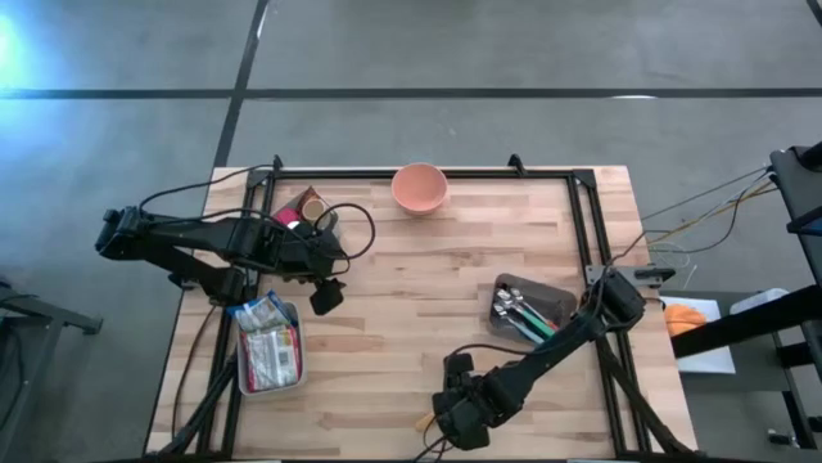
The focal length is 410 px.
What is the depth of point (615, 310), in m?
0.672
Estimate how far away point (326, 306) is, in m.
0.752
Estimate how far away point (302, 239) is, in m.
0.807
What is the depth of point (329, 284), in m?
0.761
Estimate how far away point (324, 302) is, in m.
0.752
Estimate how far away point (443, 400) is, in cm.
80.4
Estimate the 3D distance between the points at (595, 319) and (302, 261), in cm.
47.0
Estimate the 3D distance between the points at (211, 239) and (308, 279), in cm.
19.7
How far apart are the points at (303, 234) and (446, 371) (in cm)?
41.1
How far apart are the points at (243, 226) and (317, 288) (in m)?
0.195
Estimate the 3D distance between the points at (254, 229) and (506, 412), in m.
0.508
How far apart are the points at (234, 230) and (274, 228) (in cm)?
6.1
